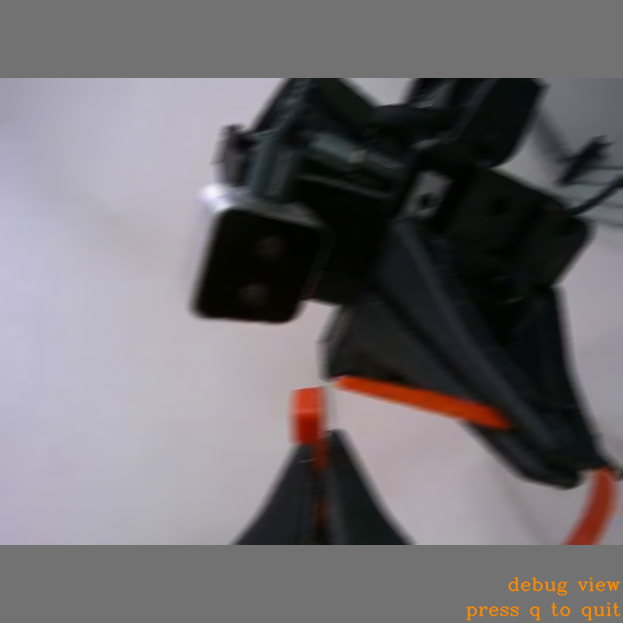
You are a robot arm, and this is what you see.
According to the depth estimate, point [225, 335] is eighty-five centimetres from the camera.
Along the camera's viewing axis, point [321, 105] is twenty centimetres out.
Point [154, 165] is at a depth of eighty-four centimetres.
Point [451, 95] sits twenty-one centimetres from the camera.
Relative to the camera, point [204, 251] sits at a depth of twelve centimetres.
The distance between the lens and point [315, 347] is one hundred four centimetres.
